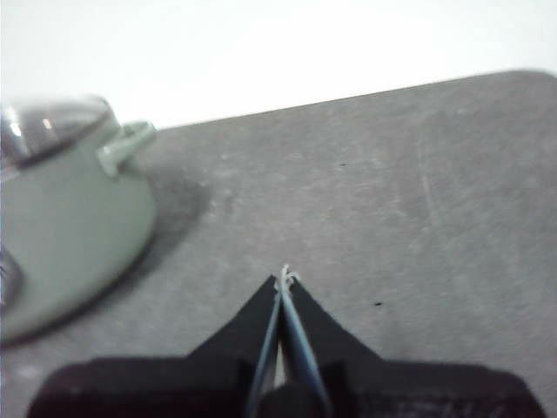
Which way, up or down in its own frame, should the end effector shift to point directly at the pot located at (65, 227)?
It's down.
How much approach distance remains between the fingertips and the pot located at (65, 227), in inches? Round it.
It's 6 in.
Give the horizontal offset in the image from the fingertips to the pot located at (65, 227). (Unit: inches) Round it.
Close to 7 in left.
